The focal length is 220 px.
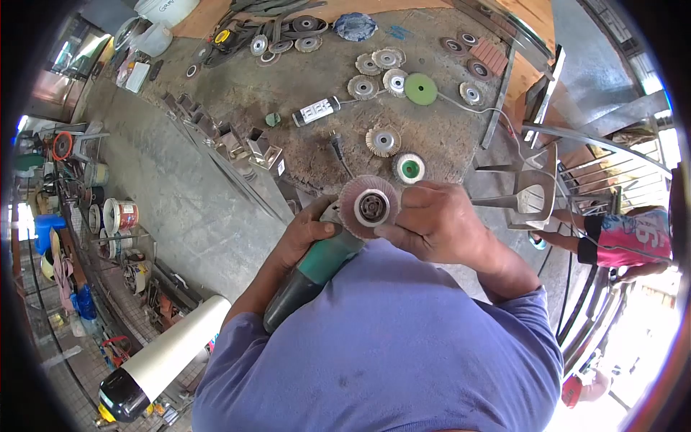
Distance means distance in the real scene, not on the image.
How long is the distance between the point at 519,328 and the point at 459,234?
16.1 centimetres

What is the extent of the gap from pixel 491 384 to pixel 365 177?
0.907 ft

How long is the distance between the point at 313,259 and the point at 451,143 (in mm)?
511

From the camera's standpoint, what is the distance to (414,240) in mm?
226

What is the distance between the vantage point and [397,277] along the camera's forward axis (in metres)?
0.281

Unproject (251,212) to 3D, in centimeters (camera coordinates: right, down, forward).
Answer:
(-63.3, -4.3, 133.2)

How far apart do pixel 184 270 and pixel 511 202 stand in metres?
2.281

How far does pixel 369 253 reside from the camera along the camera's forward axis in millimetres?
335

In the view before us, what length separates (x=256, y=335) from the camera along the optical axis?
0.897 feet

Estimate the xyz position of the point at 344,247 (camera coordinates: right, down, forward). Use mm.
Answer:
(-8, 38, 303)

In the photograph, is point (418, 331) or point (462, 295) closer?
point (418, 331)

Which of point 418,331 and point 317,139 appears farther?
point 317,139

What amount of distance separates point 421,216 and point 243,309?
0.990 feet

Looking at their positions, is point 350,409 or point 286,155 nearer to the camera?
point 350,409

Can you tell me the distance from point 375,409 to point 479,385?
3.67 inches

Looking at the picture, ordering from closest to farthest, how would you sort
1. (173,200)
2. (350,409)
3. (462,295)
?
(350,409)
(462,295)
(173,200)

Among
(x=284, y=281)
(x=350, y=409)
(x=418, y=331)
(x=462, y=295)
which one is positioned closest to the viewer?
(x=350, y=409)

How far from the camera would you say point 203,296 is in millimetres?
1396

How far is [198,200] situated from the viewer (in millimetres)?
1324

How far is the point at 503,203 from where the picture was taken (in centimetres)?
102.7

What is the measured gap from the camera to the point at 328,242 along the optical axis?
11.60 inches

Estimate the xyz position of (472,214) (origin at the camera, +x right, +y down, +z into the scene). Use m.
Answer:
(0.137, -0.006, 0.221)

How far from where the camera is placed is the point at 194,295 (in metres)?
1.336
